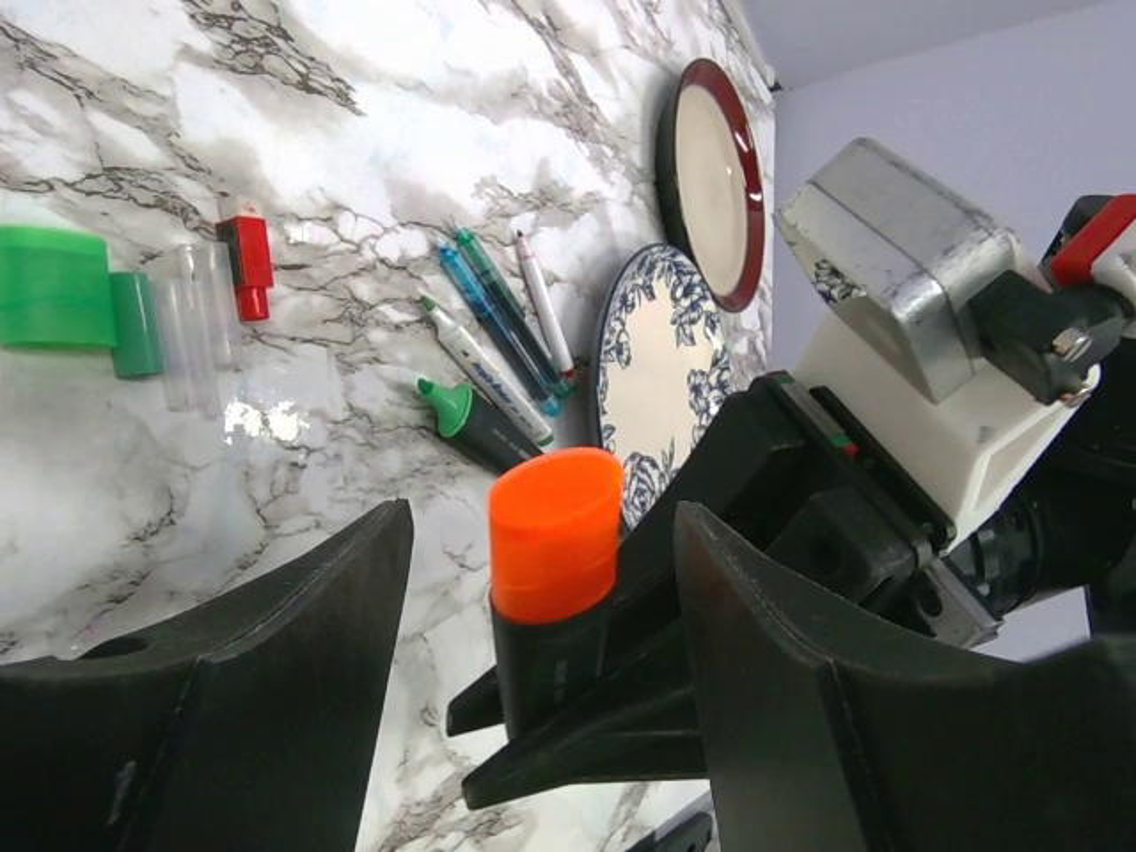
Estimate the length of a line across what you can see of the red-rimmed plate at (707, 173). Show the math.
Actual span ≈ 19.1 cm
Opposite edges: (692, 63), (727, 309)
Apparent span = √((727 − 692)² + (309 − 63)²) = 248 px
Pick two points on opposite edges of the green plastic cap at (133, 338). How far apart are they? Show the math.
Actual span ≈ 3.0 cm
Opposite edges: (123, 271), (139, 376)
Apparent span = √((139 − 123)² + (376 − 271)²) = 106 px
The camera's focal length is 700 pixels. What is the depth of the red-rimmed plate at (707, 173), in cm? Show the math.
Depth = focal length × actual span ÷ apparent span = 700 × 19.1 ÷ 248 = 53.9 cm
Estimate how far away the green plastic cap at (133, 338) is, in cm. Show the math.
Depth = focal length × actual span ÷ apparent span = 700 × 3.0 ÷ 106 = 19.8 cm
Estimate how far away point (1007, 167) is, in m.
0.69
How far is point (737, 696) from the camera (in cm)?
9.8
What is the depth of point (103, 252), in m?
0.19
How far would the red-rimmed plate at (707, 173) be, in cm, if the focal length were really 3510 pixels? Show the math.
Depth = focal length × actual span ÷ apparent span = 3510 × 19.1 ÷ 248 = 270.3 cm
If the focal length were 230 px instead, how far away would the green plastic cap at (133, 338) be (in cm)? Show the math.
Depth = focal length × actual span ÷ apparent span = 230 × 3.0 ÷ 106 = 6.5 cm
